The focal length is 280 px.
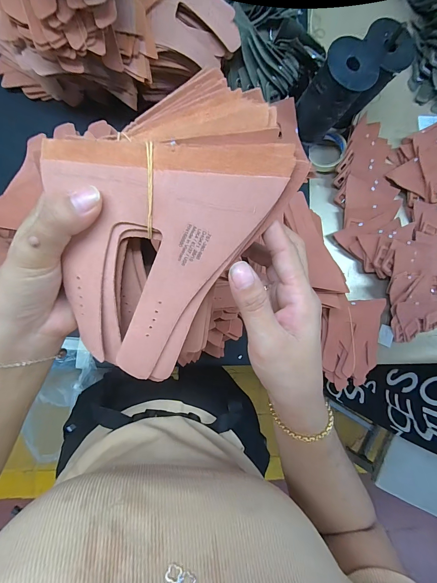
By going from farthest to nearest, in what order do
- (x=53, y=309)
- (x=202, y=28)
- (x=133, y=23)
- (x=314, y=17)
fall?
(x=314, y=17), (x=202, y=28), (x=133, y=23), (x=53, y=309)

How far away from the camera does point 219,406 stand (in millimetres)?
451

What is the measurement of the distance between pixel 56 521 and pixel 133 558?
5.5 centimetres

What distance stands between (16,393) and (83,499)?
0.093 meters

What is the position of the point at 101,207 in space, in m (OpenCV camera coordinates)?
(-0.070, -0.050, 0.167)

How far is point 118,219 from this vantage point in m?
0.171

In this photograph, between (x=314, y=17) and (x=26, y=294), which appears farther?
(x=314, y=17)

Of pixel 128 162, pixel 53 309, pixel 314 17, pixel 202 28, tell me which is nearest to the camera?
pixel 128 162

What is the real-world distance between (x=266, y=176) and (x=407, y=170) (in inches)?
27.29

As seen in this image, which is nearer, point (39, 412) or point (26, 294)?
point (26, 294)

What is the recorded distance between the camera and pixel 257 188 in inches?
6.72

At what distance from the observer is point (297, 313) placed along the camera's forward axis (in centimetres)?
18.4

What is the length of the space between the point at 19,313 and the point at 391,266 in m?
0.689

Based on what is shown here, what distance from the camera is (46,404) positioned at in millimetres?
695

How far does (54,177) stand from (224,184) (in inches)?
3.92

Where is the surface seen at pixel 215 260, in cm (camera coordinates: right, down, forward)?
(-0.2, -2.1, 18.9)

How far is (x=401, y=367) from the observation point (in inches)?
32.14

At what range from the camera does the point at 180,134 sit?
0.173m

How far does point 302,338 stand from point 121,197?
0.465 ft

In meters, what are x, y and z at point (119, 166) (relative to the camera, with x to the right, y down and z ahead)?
(-0.057, -0.072, 0.161)

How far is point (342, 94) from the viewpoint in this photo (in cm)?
50.2

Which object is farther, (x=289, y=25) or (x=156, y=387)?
(x=289, y=25)

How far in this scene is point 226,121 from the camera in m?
0.178
